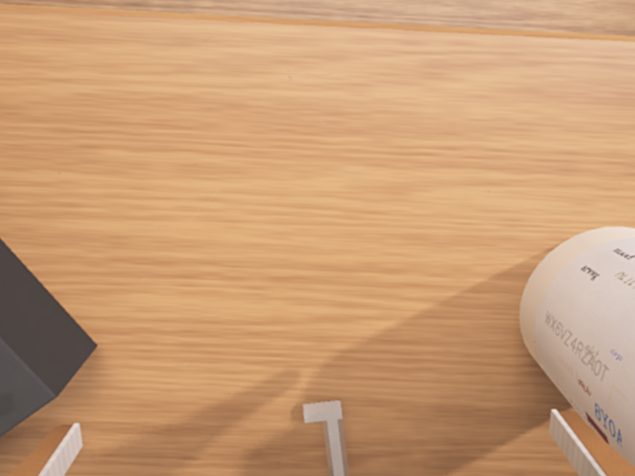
- How far is the point at (471, 392) from where the picture was taken?
- approx. 23 centimeters
- If you measured from the camera, how much farther would the point at (463, 395) be than the point at (158, 66)?
- approx. 3 centimeters
- Can you see whether the point at (480, 9) or the hex key @ (331, 435) is farther from the camera?
- the point at (480, 9)
- How far is the point at (100, 291) from where the picture was taken?
- approx. 21 centimeters
- So how far is the point at (480, 9) from the hex key @ (331, 435)?
- approx. 74 centimeters
- How far off is the point at (308, 214) from whoever took this picture?
- approx. 20 centimeters
- Looking at this photo, what's the depth of the point at (586, 132)?
- approx. 20 centimeters
- Estimate the distance that separates the point at (158, 66) and the point at (471, 392).
- approx. 17 centimeters
